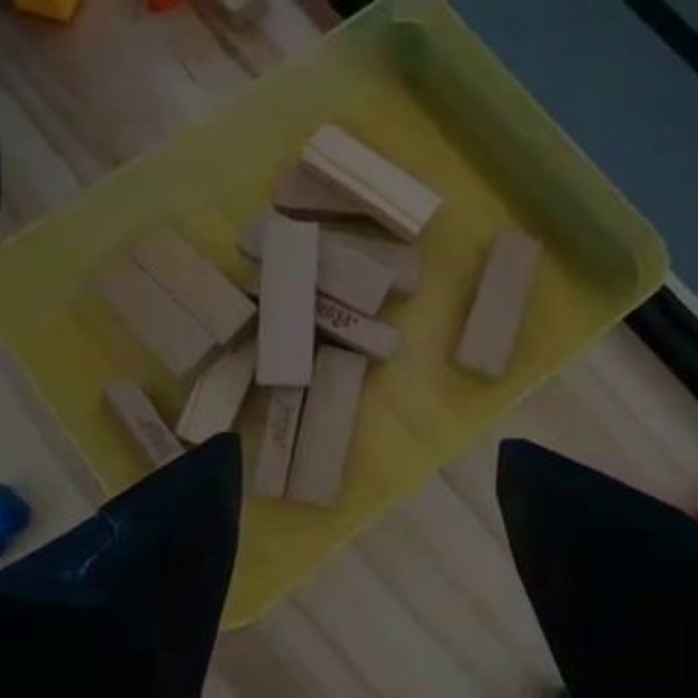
Sharing only one half of the picture, right or left, which half would mostly show the tan wooden block at [154, 317]?
=> left
If the gripper swept sideways toward the pale wooden block at [171, 262], which of its sides, right or left, would the gripper reach first, as seen from the camera?
=> right
In the camera image, does the tan wooden block at [154, 317] fail to be on the gripper's left?
=> no
